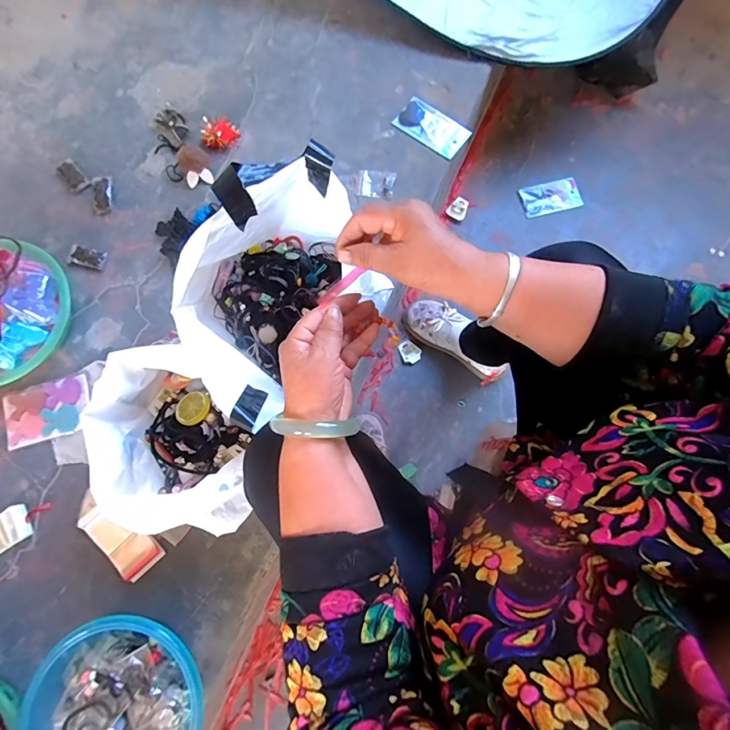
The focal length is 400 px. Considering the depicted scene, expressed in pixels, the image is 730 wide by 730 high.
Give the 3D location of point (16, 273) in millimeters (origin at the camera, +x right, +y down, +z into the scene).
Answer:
(-533, -140, 607)

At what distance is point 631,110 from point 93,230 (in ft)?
4.211

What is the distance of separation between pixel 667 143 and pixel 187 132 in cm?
112.1

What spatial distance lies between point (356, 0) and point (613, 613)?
1104 mm

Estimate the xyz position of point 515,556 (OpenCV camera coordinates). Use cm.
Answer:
(9.5, 12.1, 25.0)

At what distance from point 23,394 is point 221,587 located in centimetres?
46.1

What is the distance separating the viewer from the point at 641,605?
17.4 cm

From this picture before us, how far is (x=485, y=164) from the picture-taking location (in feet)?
3.152

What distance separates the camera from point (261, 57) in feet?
2.673

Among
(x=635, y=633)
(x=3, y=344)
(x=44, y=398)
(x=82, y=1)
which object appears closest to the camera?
(x=635, y=633)

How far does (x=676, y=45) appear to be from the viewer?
1.039 metres

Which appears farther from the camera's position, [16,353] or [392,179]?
[392,179]

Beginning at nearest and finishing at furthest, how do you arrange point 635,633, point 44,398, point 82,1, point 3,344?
point 635,633, point 3,344, point 44,398, point 82,1

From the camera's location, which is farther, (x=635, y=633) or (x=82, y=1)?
(x=82, y=1)

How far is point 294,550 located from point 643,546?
22.3 centimetres

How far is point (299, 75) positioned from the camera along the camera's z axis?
79.8cm

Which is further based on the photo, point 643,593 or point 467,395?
point 467,395

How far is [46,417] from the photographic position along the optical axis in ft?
2.146

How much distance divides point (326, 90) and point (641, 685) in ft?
3.107

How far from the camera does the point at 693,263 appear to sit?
2.960ft

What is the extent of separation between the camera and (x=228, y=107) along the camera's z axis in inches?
30.64

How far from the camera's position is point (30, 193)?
74.6 centimetres

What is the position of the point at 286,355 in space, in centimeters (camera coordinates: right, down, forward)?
(-6.6, -0.8, 33.2)
